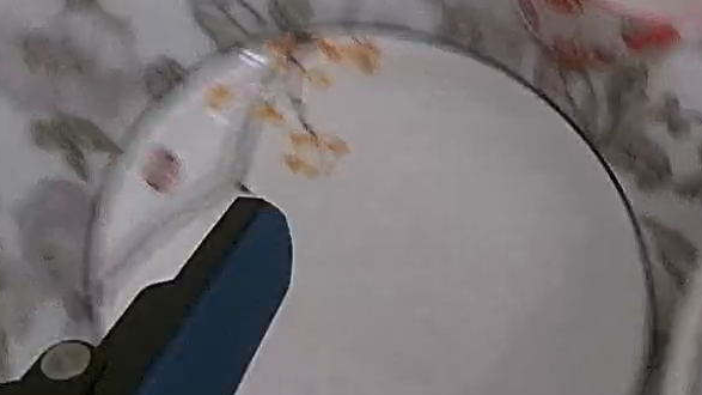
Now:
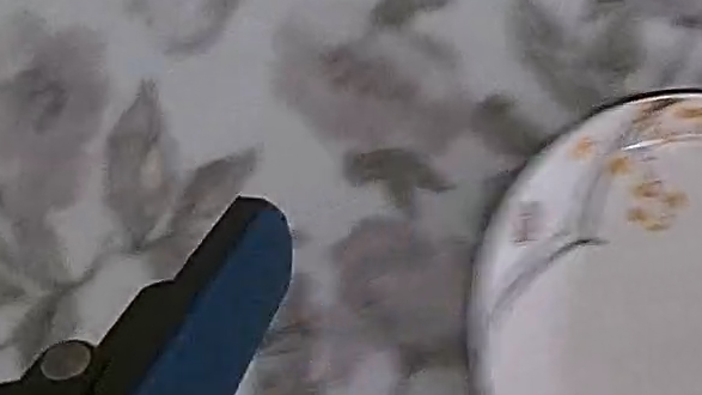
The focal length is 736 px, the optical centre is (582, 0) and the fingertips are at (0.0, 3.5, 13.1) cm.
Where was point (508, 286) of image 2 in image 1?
[142, 234]
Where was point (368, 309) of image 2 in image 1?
[47, 262]
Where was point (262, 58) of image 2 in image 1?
out of view
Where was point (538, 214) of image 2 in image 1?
[172, 163]
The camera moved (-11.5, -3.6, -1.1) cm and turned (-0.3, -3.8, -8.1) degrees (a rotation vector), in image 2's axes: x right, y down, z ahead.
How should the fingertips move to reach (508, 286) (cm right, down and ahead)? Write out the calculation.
In image 1: (142, 234)
Lens distortion: too large to triangulate
Depth: about 22.6 cm
Right of the camera: about -2.4 cm
Down from the camera: about 9.3 cm
From the fingertips = (right, down, depth) - fingertips = (-2.4, 9.3, 22.6) - (0.0, 3.5, 13.1) = (-2.4, 5.8, 9.5) cm
Between the fingers? no
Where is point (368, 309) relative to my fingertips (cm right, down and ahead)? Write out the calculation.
In image 1: (47, 262)
Lens distortion: too large to triangulate
Depth: about 21.5 cm
Right of the camera: about -6.9 cm
Down from the camera: about 9.9 cm
From the fingertips = (right, down, depth) - fingertips = (-6.9, 9.9, 21.5) - (0.0, 3.5, 13.1) = (-6.9, 6.4, 8.4) cm
Between the fingers? no
